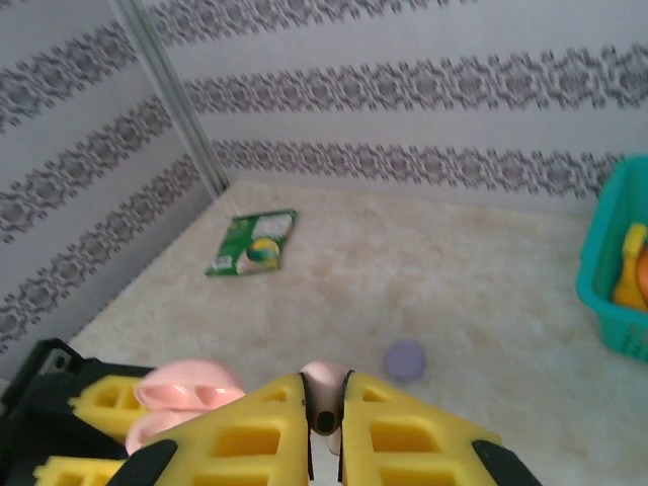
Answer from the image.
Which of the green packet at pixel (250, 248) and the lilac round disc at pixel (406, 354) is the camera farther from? green packet
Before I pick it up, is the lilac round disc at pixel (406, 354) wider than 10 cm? no
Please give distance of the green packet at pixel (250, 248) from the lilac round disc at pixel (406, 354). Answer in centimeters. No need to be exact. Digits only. 33
